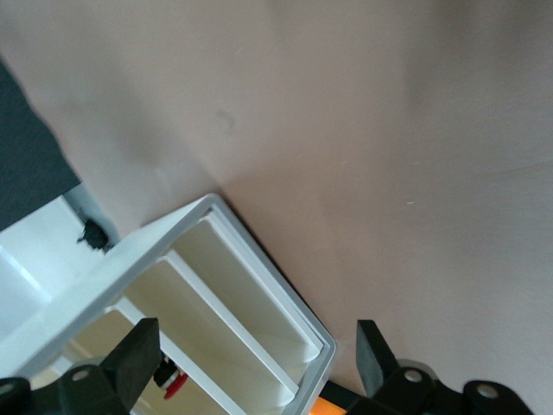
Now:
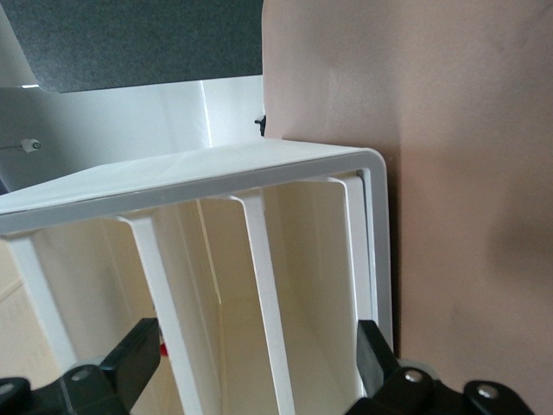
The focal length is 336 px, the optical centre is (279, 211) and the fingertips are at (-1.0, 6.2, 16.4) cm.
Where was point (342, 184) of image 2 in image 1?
[206, 219]
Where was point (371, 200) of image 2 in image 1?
[227, 219]
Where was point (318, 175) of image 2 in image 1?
[191, 223]
